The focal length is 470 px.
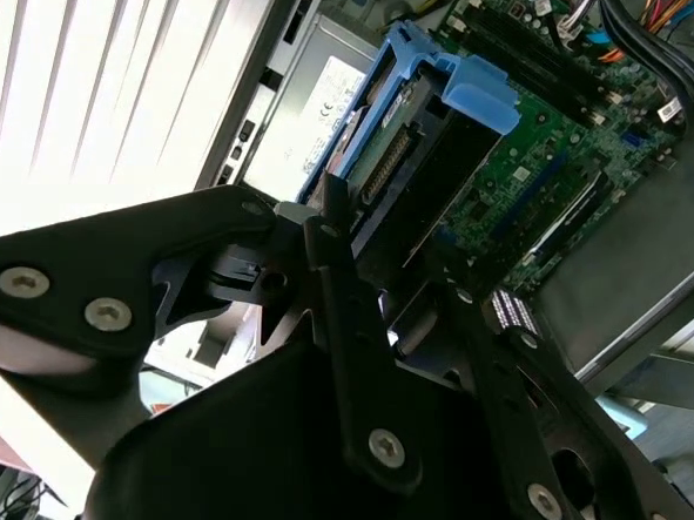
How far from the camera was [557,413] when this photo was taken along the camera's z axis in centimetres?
10.3

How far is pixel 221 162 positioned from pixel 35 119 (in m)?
0.292

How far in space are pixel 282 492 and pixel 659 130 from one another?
0.491m

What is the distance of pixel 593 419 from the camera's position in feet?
0.328

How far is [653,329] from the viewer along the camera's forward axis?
35.6 centimetres

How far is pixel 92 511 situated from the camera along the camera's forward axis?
52 mm

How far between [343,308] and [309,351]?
1.1cm

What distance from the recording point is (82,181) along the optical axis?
49.2cm

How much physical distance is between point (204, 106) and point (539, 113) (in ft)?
1.031

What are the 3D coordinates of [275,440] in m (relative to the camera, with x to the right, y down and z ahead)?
(-0.010, 0.026, 0.066)

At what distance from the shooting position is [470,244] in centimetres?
49.5

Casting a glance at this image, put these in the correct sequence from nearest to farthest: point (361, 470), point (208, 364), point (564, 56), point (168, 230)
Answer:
point (361, 470)
point (168, 230)
point (564, 56)
point (208, 364)

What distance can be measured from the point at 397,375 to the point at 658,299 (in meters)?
0.357

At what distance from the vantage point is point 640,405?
0.616m

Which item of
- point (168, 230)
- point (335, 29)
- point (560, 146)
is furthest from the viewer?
point (560, 146)

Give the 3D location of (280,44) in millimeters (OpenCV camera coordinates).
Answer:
(-38, -123, 263)

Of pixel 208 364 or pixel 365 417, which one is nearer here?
pixel 365 417

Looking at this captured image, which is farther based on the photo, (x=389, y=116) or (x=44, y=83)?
(x=44, y=83)

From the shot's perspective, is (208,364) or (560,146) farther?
(208,364)

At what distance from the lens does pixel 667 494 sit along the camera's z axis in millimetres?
88

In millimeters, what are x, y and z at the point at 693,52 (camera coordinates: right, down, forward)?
(262, -157, 351)

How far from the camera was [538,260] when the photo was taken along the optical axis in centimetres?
49.7

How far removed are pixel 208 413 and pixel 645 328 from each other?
38.9 cm
